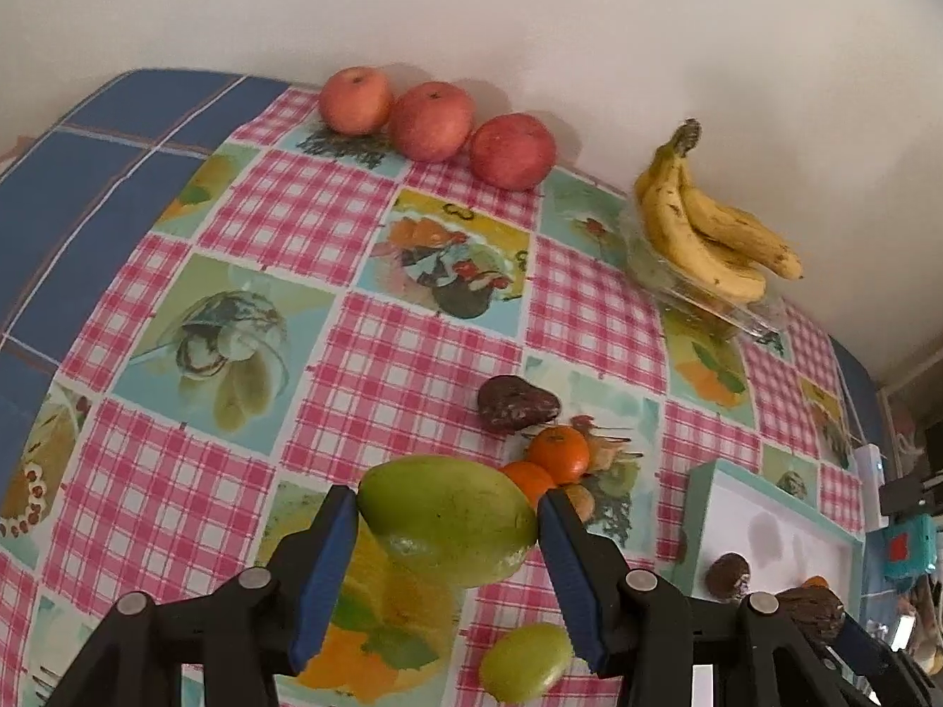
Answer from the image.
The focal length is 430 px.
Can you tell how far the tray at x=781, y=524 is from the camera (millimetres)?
294 millimetres
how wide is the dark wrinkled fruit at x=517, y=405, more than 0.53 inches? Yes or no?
Yes
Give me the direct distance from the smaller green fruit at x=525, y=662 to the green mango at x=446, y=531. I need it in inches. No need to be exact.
5 inches
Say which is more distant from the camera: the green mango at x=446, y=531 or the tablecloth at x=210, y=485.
The tablecloth
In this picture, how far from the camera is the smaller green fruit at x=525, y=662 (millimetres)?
178 millimetres
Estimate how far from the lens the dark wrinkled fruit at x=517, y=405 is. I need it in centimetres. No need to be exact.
25 centimetres
